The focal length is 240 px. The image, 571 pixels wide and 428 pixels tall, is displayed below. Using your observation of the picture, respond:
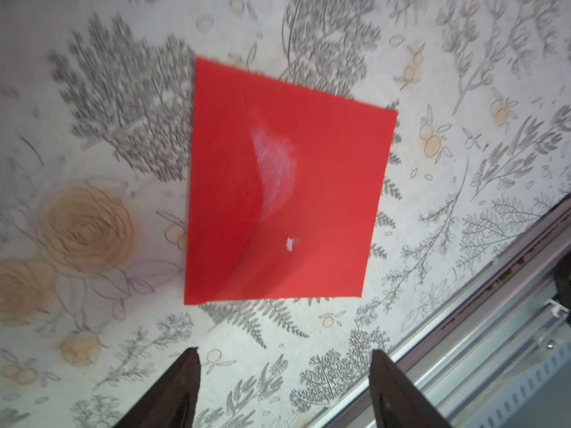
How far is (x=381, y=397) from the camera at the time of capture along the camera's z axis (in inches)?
3.07

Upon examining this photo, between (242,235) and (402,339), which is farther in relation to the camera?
(402,339)

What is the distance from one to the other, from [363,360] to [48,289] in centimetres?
18.6

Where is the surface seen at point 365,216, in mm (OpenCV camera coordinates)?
(48, 2, 144)

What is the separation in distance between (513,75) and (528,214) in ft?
0.326

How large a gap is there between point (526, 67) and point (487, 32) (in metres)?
0.040

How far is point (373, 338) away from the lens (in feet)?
0.544

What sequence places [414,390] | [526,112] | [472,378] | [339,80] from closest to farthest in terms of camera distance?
[414,390], [339,80], [526,112], [472,378]

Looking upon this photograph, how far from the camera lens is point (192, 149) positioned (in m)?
0.113

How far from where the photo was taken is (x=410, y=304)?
169mm

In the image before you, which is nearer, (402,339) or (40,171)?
(40,171)

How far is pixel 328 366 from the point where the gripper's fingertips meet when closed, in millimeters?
84

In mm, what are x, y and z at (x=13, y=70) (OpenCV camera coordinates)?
(-101, -50, 93)

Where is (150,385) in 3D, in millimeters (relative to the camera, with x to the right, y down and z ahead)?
(-74, 88, 130)

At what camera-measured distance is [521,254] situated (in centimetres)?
18.9

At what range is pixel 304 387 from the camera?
15.9 cm

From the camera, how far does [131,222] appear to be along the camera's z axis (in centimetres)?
11.3

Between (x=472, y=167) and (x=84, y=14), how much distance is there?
8.49 inches

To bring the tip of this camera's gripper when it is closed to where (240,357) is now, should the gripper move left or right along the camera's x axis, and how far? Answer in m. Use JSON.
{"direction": "left", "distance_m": 0.029}

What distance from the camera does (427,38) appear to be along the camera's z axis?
0.435 feet

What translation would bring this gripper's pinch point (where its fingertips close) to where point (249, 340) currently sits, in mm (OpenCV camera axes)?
(-23, 17, 47)

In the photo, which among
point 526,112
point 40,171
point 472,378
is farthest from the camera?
point 472,378

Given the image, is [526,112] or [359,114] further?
[526,112]

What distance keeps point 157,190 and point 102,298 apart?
56 millimetres

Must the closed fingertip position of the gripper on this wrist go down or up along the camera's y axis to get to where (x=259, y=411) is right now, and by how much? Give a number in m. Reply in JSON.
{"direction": "down", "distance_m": 0.068}

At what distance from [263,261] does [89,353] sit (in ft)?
0.313

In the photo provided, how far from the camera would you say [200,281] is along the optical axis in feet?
0.412
